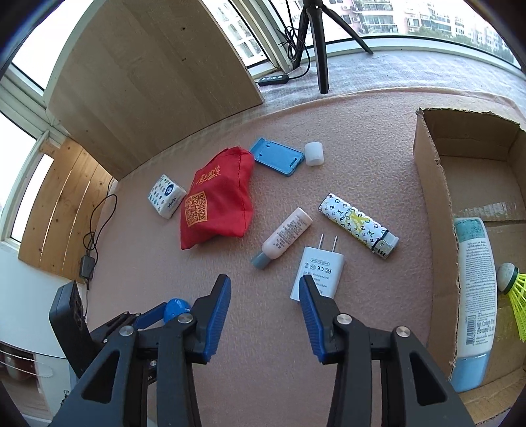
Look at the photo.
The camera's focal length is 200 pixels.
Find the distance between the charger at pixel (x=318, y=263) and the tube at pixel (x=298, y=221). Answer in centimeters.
About 5 centimeters apart.
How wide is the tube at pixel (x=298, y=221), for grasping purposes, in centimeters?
Just about 2 centimeters.
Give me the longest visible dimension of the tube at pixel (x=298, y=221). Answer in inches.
around 3 inches
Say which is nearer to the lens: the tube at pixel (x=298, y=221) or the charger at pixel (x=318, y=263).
Going with the charger.
